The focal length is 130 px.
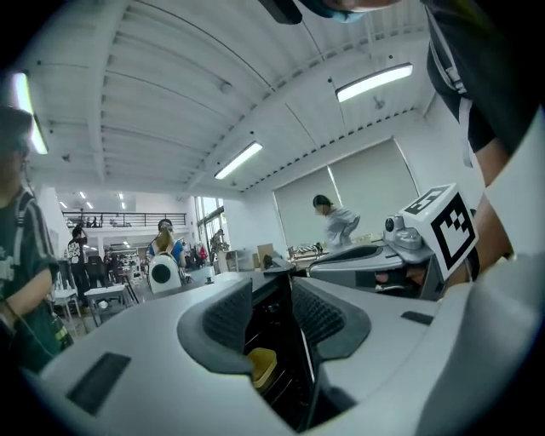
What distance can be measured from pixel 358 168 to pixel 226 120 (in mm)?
3270

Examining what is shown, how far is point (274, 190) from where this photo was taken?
13.876 feet

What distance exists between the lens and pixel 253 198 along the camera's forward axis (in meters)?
4.62

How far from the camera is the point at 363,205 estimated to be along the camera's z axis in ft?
9.70

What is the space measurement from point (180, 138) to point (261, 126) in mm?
1462

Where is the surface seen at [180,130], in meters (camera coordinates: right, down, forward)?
(-1.495, -1.418, 1.611)

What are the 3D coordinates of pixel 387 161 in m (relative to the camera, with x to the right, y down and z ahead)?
(2.923, -1.411, 2.454)

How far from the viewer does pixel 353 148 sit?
107.59 inches

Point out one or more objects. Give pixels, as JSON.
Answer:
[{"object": "container", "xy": [261, 366]}]

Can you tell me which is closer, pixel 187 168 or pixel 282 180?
pixel 187 168

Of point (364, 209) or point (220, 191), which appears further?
point (220, 191)

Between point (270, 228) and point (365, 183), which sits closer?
point (365, 183)

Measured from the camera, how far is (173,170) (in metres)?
2.48

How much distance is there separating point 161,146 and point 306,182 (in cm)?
363.5

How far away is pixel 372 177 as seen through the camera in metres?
2.75

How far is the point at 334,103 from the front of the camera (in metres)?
1.73

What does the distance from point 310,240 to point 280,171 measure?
92.30 inches

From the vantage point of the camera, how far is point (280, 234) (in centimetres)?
415.8
